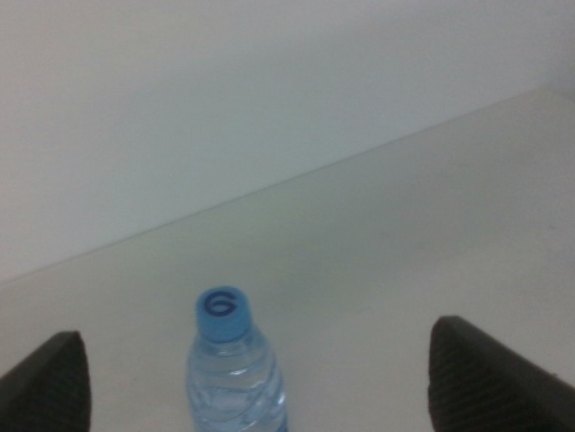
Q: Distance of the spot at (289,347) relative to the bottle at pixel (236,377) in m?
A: about 0.199 metres
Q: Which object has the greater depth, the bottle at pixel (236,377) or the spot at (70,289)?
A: the spot at (70,289)
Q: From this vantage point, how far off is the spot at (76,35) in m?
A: about 0.473 metres
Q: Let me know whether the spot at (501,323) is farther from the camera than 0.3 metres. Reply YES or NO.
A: YES
